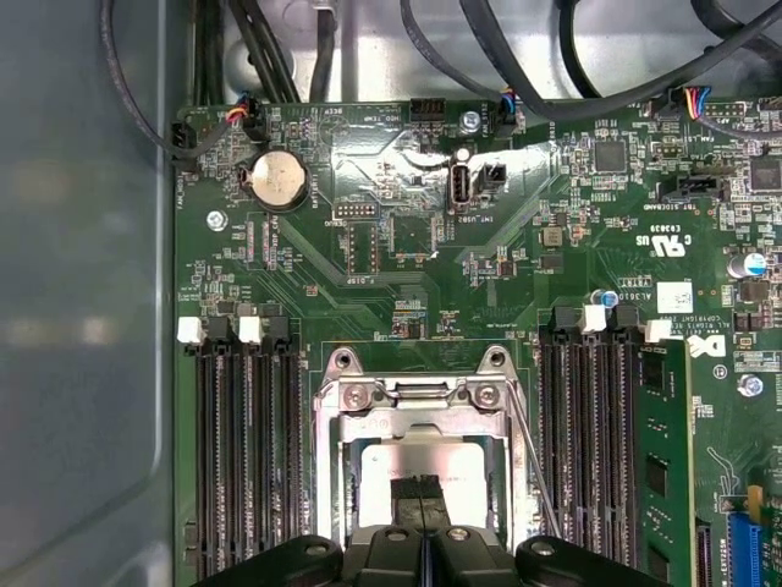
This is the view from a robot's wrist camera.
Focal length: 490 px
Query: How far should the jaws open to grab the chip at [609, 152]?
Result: 12 mm.
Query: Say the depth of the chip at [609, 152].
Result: 179 mm.
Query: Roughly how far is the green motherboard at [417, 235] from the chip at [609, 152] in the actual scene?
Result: 78 mm.
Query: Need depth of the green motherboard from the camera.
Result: 179 mm.
